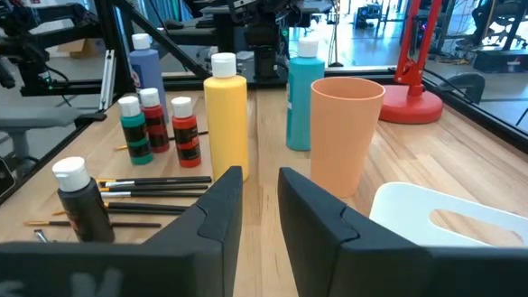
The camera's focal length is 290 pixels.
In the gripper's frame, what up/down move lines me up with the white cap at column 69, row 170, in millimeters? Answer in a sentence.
The up/down move of the end effector in its own frame that lines it up with the white cap at column 69, row 170 is 51 mm down.
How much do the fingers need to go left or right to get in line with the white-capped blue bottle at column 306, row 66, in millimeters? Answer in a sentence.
The TCP must translate sideways to align with the white-capped blue bottle at column 306, row 66, by 81 mm to the right.
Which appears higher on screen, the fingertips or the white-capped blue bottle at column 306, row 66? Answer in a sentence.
The white-capped blue bottle at column 306, row 66 is higher in the image.
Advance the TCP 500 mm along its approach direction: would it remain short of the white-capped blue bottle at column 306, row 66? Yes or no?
no
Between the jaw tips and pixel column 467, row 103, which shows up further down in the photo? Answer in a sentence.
The jaw tips are further down in the photo.
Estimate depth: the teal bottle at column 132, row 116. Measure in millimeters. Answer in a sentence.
From the viewpoint of this photo, the teal bottle at column 132, row 116 is 409 mm away.
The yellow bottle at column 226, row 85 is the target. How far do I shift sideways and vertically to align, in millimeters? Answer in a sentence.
Relative to where the gripper currently aims, the yellow bottle at column 226, row 85 lies 23 mm to the left and 8 mm up.
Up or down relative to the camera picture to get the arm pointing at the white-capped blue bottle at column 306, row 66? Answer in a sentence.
In my own camera frame, to point at the white-capped blue bottle at column 306, row 66 I have to go up.
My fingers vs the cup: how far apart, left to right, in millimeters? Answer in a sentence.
The side offset from the fingertips to the cup works out to 92 mm to the right.
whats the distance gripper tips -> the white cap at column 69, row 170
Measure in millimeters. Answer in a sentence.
Right now, the white cap at column 69, row 170 is 214 mm from the gripper tips.
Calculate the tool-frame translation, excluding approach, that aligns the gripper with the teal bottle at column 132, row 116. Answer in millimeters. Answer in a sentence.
The alignment correction needed for the teal bottle at column 132, row 116 in gripper coordinates is 157 mm to the left and 44 mm down.
